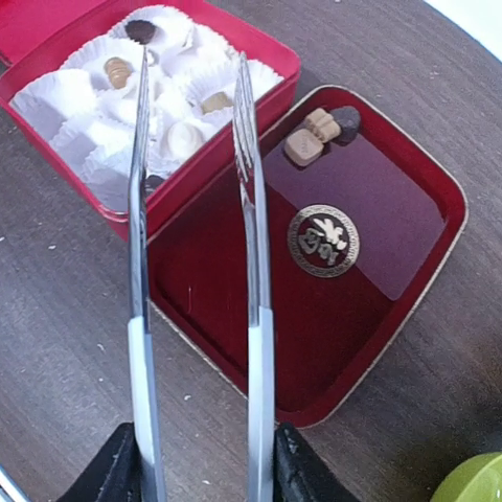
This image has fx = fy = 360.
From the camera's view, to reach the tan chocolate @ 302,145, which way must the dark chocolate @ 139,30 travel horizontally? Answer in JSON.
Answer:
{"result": "right"}
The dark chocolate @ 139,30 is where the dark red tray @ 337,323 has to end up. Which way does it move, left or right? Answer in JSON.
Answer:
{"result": "left"}
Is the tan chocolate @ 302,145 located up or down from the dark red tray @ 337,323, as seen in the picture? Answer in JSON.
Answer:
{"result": "up"}
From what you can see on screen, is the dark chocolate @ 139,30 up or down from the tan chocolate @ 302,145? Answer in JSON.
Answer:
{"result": "up"}
